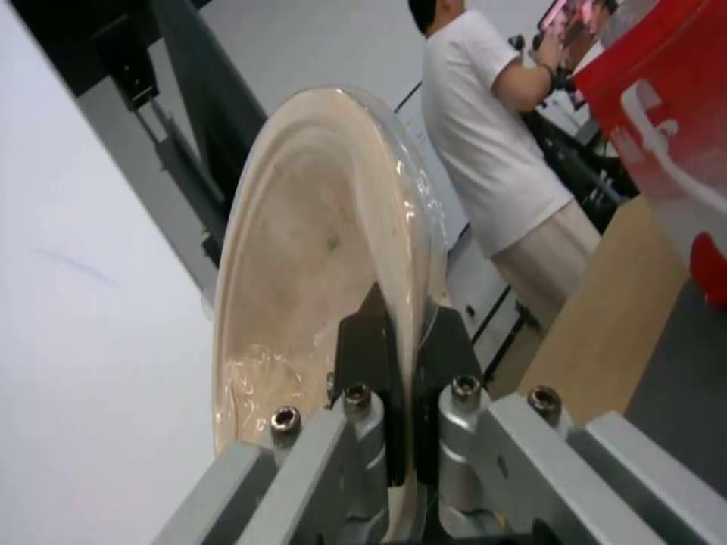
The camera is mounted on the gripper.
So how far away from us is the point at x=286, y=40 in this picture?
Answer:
295.7 cm
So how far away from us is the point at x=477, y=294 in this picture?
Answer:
303.5 cm
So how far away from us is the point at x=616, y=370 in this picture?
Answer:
54.2 cm
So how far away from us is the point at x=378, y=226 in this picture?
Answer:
13.4 cm
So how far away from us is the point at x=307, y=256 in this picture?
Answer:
19.4 cm
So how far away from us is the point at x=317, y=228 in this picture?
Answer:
18.5 cm
